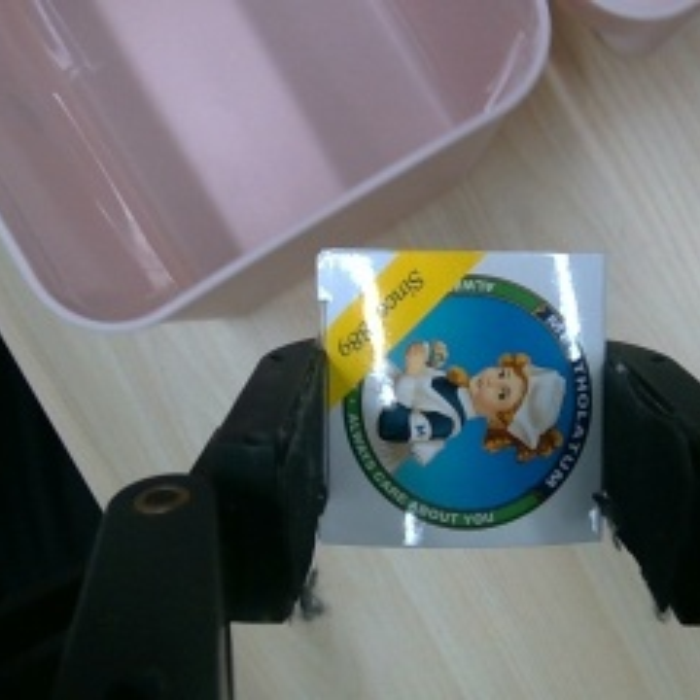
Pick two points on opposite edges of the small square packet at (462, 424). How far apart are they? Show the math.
Real size ≈ 4.6 cm
Endpoints: (462, 252), (462, 546)
Size in pixels = 546 − 252 = 294 px
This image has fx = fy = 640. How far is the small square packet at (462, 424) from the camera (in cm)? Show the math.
Distance from the camera = focal length × real size / size in pixels = 640 × 4.6 / 294 = 10.0 cm
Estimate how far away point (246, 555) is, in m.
0.075
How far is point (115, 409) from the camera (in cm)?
29.8
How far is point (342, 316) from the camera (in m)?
0.100
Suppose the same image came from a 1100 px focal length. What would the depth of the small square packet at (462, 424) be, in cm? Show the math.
Distance from the camera = focal length × real size / size in pixels = 1100 × 4.6 / 294 = 17.2 cm
